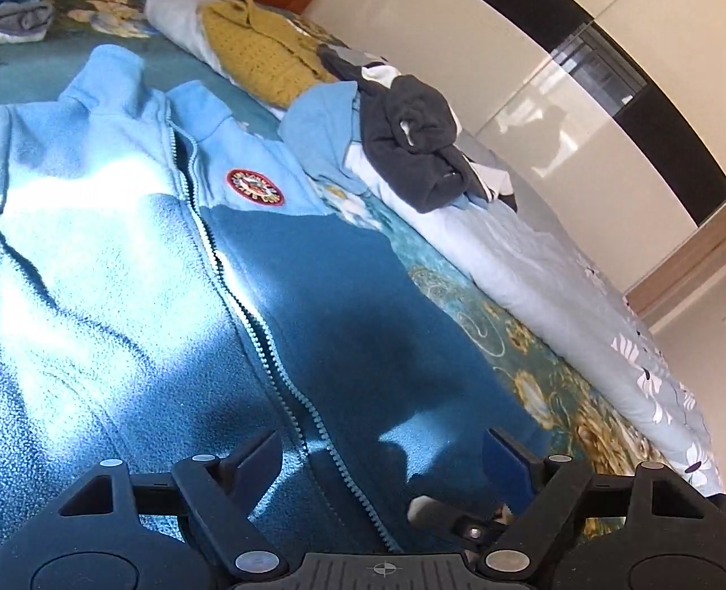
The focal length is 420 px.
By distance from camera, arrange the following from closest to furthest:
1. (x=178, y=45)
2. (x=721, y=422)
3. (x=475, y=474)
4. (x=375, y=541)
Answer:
1. (x=375, y=541)
2. (x=475, y=474)
3. (x=178, y=45)
4. (x=721, y=422)

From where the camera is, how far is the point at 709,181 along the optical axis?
1410mm

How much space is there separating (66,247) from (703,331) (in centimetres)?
354.3

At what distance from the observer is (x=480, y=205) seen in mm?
719

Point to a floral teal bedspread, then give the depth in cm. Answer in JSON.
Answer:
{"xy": [530, 361], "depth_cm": 51.6}

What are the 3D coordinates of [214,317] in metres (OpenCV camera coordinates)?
(-0.083, 0.011, 0.225)

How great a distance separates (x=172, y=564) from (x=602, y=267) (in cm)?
207.2

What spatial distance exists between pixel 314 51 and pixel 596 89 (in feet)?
4.769

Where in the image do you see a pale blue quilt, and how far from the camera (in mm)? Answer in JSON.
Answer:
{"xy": [558, 294], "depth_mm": 644}

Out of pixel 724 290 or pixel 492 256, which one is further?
pixel 724 290

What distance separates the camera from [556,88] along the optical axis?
5.039ft

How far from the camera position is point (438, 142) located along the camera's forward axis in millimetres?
559

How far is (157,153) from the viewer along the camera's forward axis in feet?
0.949

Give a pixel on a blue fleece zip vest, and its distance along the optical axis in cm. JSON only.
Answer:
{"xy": [175, 294], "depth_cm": 22.0}

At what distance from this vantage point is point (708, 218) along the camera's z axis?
1479 millimetres

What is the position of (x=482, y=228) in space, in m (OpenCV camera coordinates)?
(0.184, -0.106, 0.634)

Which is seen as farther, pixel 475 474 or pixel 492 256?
pixel 492 256

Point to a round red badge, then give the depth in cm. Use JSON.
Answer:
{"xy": [255, 186], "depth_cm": 36.8}

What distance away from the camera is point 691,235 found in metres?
1.546

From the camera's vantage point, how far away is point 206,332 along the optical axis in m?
0.214

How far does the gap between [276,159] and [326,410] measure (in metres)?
0.277
